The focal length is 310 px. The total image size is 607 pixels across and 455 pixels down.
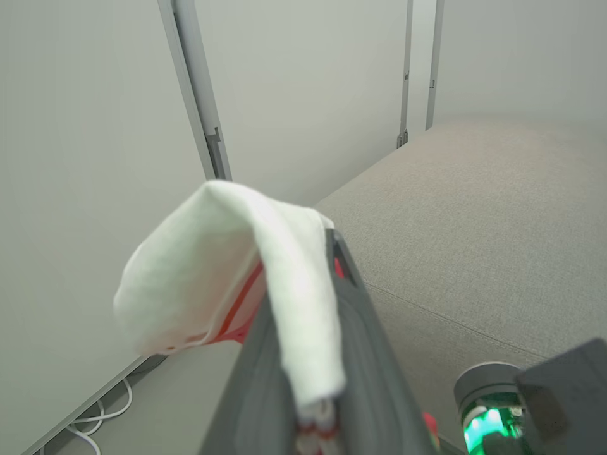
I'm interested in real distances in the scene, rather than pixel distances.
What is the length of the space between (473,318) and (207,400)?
1.981ft

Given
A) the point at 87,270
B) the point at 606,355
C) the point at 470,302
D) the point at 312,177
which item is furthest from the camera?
the point at 312,177

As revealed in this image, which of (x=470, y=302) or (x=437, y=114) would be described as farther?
(x=437, y=114)

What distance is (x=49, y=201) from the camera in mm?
524

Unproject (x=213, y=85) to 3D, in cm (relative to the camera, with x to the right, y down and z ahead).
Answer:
(-20.1, -32.1, 69.5)

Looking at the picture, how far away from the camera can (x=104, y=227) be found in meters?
0.601

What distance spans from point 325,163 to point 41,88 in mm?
804

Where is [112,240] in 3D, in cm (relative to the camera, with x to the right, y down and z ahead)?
(-37.0, 2.5, 62.1)

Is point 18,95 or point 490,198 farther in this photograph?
point 490,198

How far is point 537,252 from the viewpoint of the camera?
440 millimetres

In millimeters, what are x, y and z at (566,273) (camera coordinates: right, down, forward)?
(372, 65, 404)

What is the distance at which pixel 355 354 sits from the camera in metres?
0.061

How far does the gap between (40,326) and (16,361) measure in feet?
0.215

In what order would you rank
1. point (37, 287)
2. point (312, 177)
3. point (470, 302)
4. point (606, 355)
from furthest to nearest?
point (312, 177) > point (37, 287) > point (470, 302) > point (606, 355)

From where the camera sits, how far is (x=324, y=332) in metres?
0.064

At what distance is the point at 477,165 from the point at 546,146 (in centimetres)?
27.1

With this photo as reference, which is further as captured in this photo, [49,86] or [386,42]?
[386,42]

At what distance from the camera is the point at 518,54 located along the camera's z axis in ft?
3.476

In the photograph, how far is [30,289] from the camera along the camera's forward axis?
53.2cm

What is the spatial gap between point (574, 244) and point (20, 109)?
2.865 feet

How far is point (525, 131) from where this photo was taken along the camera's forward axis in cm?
90.6

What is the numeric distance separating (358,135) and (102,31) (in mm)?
916

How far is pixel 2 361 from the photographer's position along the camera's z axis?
52.4 cm
